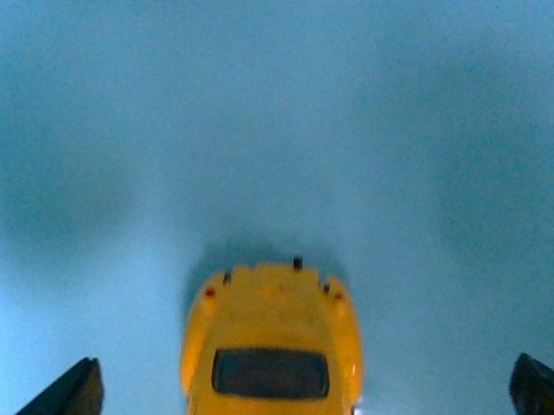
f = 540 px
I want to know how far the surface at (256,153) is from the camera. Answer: 6.3 inches
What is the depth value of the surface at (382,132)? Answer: 6.3 inches
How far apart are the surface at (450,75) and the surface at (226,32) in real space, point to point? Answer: 2.6 inches
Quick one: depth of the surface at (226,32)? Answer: 6.3 inches
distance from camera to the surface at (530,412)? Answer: 3.7 inches
